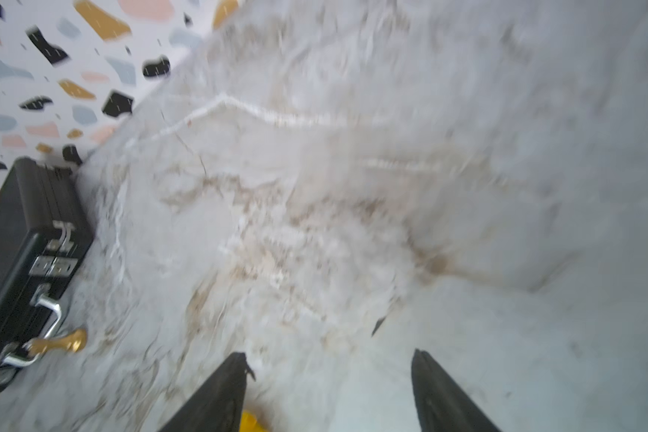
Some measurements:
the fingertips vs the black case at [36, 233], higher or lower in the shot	lower
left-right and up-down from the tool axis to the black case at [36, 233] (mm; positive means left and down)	(+386, +70)
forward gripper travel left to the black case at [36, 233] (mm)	219
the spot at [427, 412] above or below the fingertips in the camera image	below
